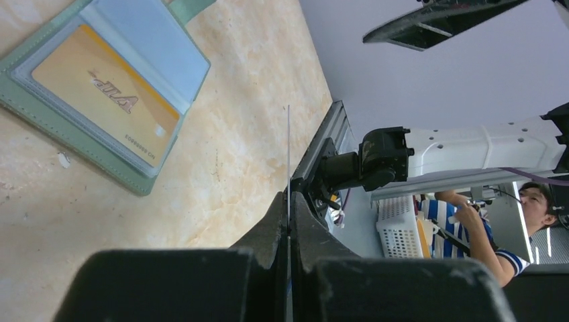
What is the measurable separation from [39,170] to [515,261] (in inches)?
53.37

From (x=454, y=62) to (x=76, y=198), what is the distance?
744mm

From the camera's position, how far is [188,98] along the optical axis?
0.814 ft

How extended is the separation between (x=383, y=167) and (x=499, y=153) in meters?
0.16

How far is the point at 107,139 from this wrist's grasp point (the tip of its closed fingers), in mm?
119

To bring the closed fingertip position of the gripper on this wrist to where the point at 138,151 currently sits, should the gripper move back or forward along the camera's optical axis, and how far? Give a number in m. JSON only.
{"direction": "forward", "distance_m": 0.044}

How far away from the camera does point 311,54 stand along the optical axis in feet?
2.06

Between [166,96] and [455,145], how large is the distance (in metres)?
0.39

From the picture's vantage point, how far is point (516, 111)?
2.195ft

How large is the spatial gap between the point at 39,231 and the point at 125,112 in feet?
0.28

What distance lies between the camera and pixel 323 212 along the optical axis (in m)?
0.48

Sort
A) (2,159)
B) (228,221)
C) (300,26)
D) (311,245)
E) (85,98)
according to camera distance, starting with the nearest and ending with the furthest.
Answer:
(311,245)
(2,159)
(85,98)
(228,221)
(300,26)

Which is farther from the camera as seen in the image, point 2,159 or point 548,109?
point 548,109

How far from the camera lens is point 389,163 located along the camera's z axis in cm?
44.1

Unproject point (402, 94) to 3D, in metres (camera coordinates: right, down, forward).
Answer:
(0.284, -0.166, 0.726)

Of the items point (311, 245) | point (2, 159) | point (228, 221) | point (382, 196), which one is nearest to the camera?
point (311, 245)

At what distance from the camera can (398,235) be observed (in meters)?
0.80

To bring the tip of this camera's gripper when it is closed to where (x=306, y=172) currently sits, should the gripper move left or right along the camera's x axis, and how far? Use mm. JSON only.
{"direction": "right", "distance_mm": 27}

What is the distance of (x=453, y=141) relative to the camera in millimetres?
423

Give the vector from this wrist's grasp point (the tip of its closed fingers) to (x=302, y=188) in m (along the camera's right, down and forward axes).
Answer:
(0.020, 0.022, 0.289)

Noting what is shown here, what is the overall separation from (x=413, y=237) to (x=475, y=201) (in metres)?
0.42

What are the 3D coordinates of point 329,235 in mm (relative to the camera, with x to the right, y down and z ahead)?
(12, 23, 90)

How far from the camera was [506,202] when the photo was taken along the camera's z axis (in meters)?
0.97

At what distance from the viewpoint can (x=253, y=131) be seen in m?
0.36

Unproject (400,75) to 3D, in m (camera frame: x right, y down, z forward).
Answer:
(0.273, -0.209, 0.705)

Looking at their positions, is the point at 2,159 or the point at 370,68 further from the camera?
the point at 370,68

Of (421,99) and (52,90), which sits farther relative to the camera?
(421,99)
